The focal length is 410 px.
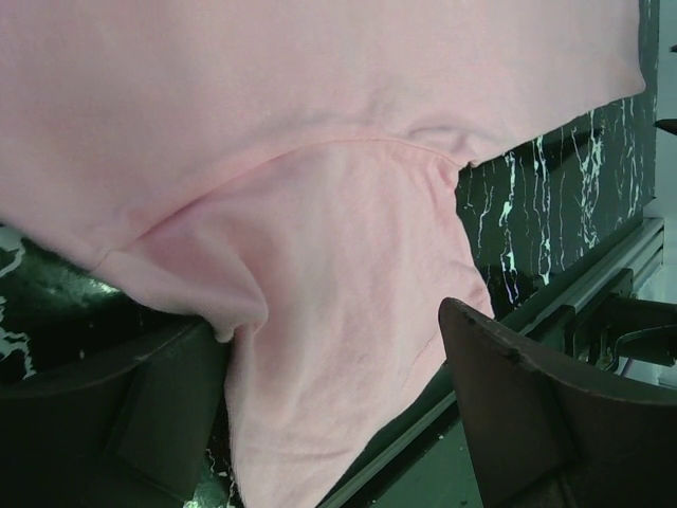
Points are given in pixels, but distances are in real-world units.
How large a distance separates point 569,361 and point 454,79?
0.19 metres

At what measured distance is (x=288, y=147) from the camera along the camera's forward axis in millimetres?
162

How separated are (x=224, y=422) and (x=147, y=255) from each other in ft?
0.23

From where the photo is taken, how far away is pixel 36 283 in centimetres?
11.2

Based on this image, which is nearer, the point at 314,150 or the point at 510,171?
the point at 314,150

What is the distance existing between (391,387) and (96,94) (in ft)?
0.57

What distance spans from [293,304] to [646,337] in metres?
0.39

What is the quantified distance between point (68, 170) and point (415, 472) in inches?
8.98

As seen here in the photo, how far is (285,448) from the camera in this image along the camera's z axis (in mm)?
165

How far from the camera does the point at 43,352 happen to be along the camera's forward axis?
115 millimetres

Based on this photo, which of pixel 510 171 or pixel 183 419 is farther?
pixel 510 171

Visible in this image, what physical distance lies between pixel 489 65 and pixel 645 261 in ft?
1.59

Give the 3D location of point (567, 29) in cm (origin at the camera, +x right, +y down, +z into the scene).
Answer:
(18.6, -18.7, 33.4)

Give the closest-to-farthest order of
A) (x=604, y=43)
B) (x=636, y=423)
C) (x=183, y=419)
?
1. (x=636, y=423)
2. (x=183, y=419)
3. (x=604, y=43)

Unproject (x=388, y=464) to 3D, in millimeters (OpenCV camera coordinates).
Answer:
(28, 118, 235)

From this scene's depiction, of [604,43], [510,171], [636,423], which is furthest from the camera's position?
[604,43]

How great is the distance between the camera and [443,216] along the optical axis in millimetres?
233

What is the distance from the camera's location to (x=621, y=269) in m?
0.50

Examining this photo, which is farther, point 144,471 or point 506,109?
point 506,109

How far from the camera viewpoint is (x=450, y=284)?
9.43 inches

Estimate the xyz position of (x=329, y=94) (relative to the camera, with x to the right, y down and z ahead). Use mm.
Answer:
(-5, -69, 174)

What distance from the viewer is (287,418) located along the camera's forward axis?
0.546ft

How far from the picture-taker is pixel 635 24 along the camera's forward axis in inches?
17.83
